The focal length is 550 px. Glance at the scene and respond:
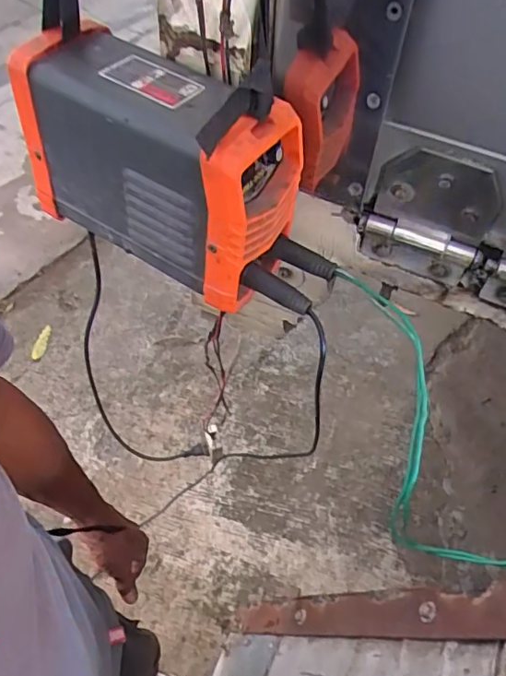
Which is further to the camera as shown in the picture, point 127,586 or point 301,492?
point 301,492

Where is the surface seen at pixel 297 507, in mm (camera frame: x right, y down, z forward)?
(123, 473, 1523)

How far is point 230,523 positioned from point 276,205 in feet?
4.080

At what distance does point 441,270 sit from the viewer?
544 millimetres

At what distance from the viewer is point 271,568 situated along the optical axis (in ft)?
4.670

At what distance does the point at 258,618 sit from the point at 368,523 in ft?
2.316

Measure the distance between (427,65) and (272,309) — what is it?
1.042ft

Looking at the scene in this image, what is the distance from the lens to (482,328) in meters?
1.890

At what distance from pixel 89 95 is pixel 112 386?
1.601 metres

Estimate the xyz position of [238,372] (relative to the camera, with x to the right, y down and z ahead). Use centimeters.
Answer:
(-5.2, 12.0, 192.2)

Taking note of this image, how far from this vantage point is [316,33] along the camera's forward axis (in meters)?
0.479

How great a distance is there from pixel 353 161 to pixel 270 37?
0.196m

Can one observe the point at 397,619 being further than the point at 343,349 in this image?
No

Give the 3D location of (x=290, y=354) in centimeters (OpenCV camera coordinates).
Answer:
(13.3, 6.0, 195.8)

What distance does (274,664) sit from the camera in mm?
729

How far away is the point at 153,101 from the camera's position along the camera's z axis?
43.6 centimetres

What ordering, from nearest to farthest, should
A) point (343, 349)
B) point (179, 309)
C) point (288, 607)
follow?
1. point (288, 607)
2. point (343, 349)
3. point (179, 309)

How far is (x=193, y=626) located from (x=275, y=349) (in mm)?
951

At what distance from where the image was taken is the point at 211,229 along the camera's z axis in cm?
44.6

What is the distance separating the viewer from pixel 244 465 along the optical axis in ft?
5.369

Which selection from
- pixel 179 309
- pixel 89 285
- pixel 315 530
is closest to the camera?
pixel 315 530

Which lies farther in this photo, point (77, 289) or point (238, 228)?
point (77, 289)

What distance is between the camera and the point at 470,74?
1.634ft
